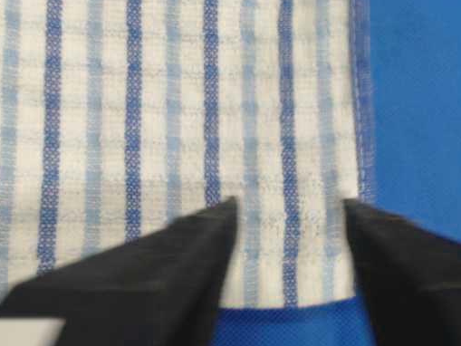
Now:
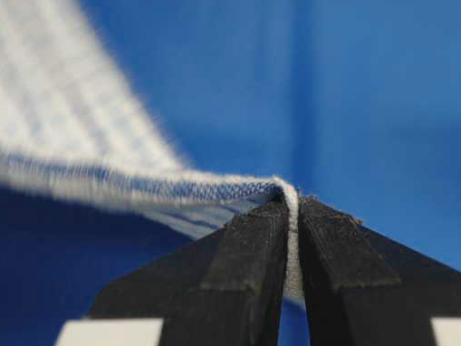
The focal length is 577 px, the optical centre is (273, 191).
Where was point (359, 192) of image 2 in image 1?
out of view
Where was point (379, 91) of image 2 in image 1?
out of view
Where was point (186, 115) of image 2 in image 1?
out of view
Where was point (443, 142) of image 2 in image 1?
out of view
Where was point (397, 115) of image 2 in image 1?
out of view
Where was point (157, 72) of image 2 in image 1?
out of view
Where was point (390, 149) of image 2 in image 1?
out of view
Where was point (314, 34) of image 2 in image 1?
out of view
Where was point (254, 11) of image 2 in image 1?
out of view
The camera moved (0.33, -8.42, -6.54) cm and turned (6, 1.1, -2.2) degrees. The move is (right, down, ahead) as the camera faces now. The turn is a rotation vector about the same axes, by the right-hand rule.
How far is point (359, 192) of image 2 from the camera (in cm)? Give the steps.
Match in image 1: out of view, so can't triangulate
Depth by eye ≈ 30.3 cm
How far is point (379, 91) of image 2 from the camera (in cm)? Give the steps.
Match in image 1: out of view, so can't triangulate
Depth by eye ≈ 31.5 cm
